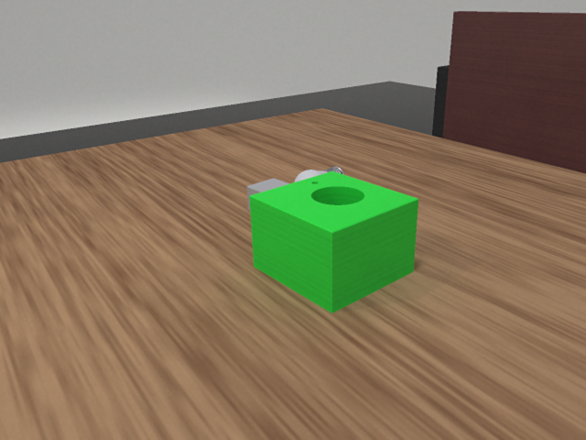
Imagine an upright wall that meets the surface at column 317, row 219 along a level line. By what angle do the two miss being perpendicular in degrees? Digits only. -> 2
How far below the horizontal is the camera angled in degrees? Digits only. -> 23
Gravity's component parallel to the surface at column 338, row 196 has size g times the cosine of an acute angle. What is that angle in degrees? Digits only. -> 0
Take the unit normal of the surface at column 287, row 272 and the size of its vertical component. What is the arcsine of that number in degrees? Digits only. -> 0
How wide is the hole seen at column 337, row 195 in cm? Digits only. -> 3.1
